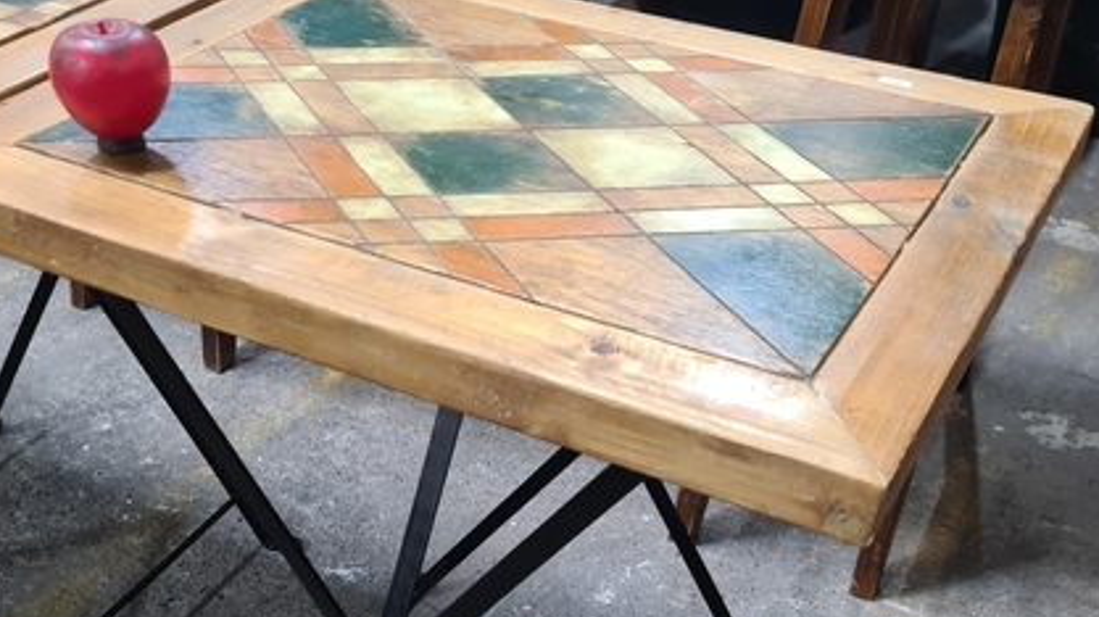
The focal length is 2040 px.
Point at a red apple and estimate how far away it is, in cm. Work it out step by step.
Pixel: (112, 80)
Edges: (85, 22), (140, 146)
Span in pixels = √((140 - 85)² + (146 - 22)²) = 136 px
Real span ≈ 8.4 cm
Distance from the camera = focal length · real span / span in pixels = 2040 · 8.4 / 136 = 126.0 cm
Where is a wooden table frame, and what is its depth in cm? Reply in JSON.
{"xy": [515, 375], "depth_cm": 115.3}
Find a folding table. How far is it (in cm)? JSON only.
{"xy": [536, 280], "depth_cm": 121.4}
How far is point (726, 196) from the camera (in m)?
1.305
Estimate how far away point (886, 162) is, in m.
1.354
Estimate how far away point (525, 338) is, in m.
1.170
